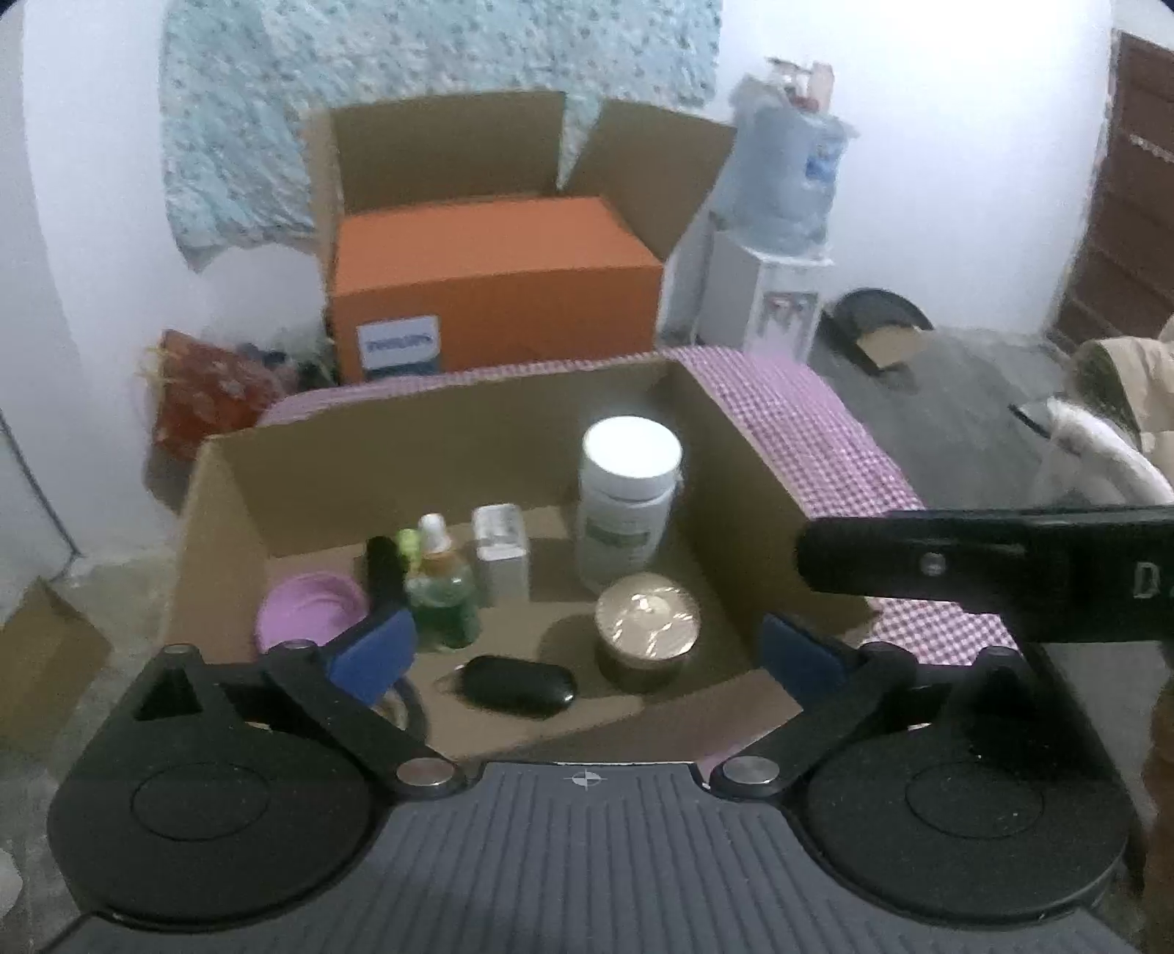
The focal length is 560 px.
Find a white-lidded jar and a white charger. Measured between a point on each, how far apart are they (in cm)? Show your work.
White-lidded jar: at (628, 505), depth ≈ 28.0 cm
White charger: at (501, 553), depth ≈ 30.1 cm
Offset across the image ≈ 7.3 cm
Depth offset = 30.1 − 28.0 = 2.1 cm
Straight-line distance = √(offset across the image² + depth offset²) = √(7.3² + 2.1²) = 7.6 cm
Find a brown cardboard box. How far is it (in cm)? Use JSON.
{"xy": [469, 470], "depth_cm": 35.2}
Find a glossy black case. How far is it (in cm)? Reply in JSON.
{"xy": [519, 685], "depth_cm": 27.6}
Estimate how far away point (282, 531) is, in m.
0.33
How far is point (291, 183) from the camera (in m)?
0.98
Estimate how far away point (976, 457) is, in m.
1.29
